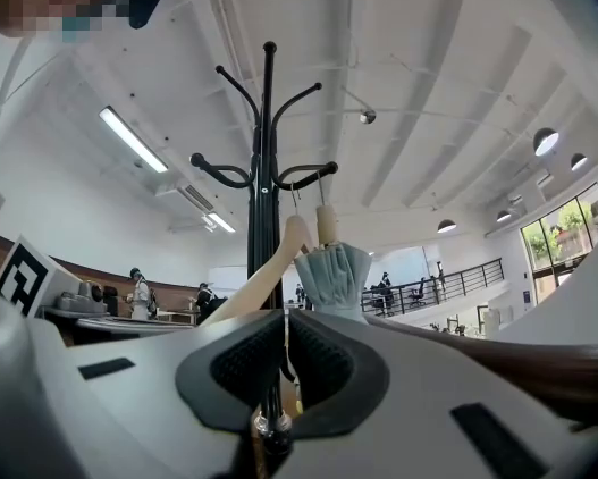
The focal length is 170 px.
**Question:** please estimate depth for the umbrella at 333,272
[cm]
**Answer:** 18.6 cm

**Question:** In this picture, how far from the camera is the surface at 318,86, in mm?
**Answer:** 371 mm

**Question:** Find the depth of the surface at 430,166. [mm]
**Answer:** 3424 mm

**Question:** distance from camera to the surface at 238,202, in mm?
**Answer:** 4054 mm

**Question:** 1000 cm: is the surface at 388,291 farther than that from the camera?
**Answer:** no

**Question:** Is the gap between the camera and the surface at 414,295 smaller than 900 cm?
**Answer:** yes

